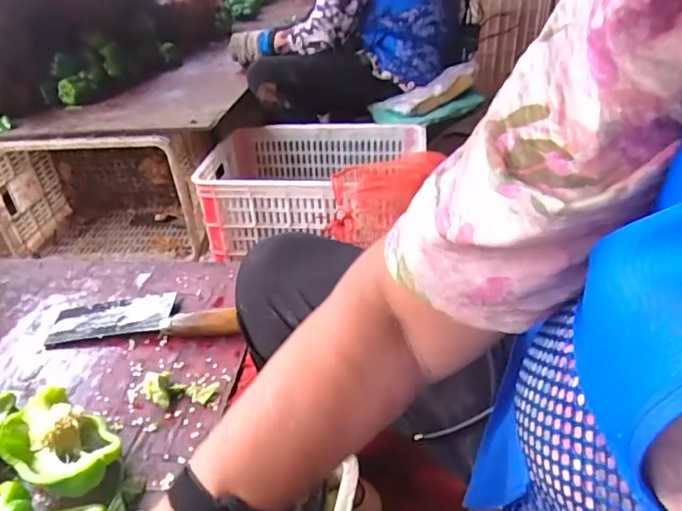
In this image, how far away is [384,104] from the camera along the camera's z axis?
153.0 cm

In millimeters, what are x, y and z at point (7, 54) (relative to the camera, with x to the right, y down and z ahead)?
(-860, -521, 1321)

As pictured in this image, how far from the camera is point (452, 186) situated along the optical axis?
0.279 m

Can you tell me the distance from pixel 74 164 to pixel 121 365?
1.136 metres

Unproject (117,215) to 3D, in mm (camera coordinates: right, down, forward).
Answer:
(-672, -119, 1559)

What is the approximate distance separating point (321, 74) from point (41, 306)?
3.450ft

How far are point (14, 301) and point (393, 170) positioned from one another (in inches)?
28.38

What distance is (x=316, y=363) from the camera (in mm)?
311

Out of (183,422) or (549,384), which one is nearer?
(549,384)

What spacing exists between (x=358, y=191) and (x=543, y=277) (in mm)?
859

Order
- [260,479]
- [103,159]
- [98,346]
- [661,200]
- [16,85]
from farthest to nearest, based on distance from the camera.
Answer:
[103,159], [16,85], [98,346], [260,479], [661,200]

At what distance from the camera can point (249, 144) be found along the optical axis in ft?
4.625

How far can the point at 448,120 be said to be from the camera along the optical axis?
1489mm

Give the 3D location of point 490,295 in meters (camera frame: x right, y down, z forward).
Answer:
(0.074, 0.020, 0.266)

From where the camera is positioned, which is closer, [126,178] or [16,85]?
[16,85]

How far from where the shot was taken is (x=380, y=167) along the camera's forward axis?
1.127m

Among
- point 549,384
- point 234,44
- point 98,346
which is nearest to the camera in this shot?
point 549,384

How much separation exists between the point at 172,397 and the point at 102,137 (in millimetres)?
870

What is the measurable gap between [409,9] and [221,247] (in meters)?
0.883

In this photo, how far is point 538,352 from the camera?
289 mm

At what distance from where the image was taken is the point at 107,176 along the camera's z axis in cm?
156.4

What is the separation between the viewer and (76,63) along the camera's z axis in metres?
1.466

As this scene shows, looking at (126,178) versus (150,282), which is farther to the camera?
(126,178)
